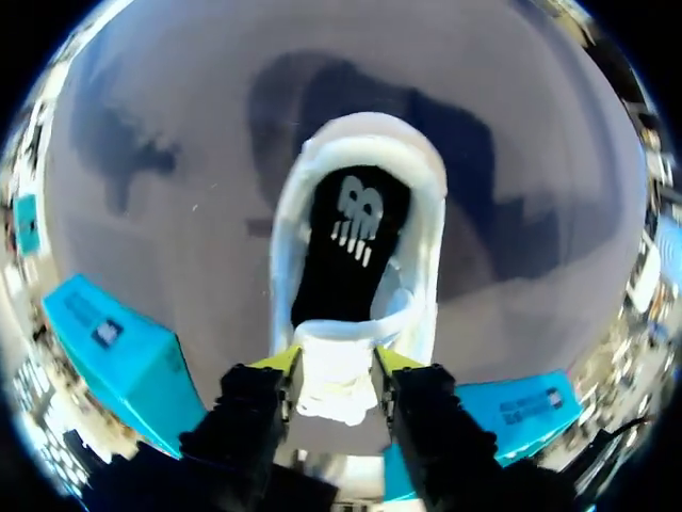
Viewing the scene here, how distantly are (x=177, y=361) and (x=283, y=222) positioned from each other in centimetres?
31.9

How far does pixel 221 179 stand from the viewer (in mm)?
174

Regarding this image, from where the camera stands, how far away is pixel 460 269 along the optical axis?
0.650 feet

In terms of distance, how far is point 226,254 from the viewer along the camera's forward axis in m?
0.20

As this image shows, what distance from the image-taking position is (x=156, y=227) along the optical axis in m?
0.19

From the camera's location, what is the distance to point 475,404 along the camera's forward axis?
23.2 centimetres

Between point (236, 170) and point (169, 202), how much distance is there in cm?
9.0

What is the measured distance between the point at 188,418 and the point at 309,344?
1.320 feet

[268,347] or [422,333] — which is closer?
[422,333]

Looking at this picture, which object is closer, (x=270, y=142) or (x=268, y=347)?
(x=270, y=142)

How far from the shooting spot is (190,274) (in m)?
0.21

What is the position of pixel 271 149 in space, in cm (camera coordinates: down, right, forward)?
(-9.2, -5.6, 16.4)

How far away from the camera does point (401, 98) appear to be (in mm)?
143

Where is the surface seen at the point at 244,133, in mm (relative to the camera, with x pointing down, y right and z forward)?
(-109, -81, 158)

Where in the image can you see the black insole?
(347,244)

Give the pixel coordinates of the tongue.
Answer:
[331,385]

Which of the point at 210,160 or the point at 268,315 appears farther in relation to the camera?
the point at 268,315

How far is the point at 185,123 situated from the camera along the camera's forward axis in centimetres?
15.0

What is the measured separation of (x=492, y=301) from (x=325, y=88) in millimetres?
271
